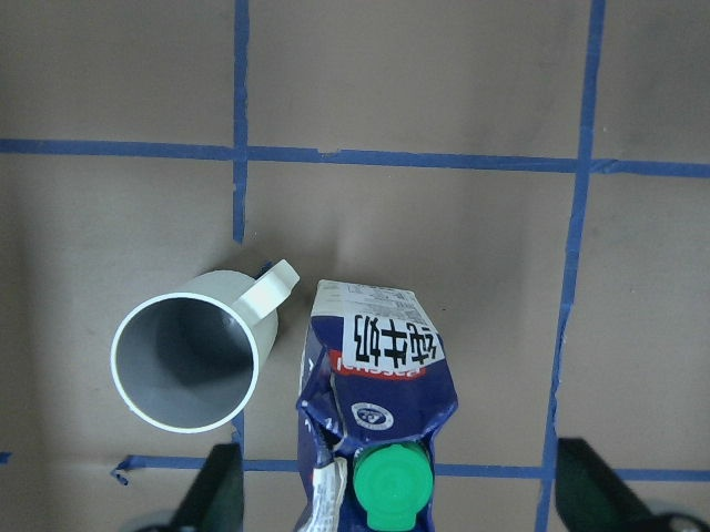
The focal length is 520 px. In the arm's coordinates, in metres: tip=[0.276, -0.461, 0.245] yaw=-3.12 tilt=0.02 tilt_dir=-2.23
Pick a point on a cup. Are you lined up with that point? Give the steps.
Cup: at (191, 349)
Going straight down, the gripper lands at: (382, 382)
Error right in the image: about -0.134 m
Error up in the image: about -0.022 m, ignoring height (the point only appears above the landing spot because of the viewpoint)
Image right, in the arm's axes = (cos(yaw), sin(yaw)) = (cos(-3.12), sin(-3.12)) = (-1.000, -0.022)
Image up, in the arm's axes = (-sin(yaw), cos(yaw)) = (0.022, -1.000)
Move = error right * image right + error up * image up = -0.134 * (-1.000, -0.022) + (-0.022) * (0.022, -1.000) = (0.134, 0.025) m
Goal = tip + move = (0.276, -0.461) + (0.134, 0.025) = (0.410, -0.436) m
Distance to move = sqrt(0.134^2 + 0.025^2) = 0.136 m
Lined up (within 0.02 m)? 0.136 >= 0.02, so no
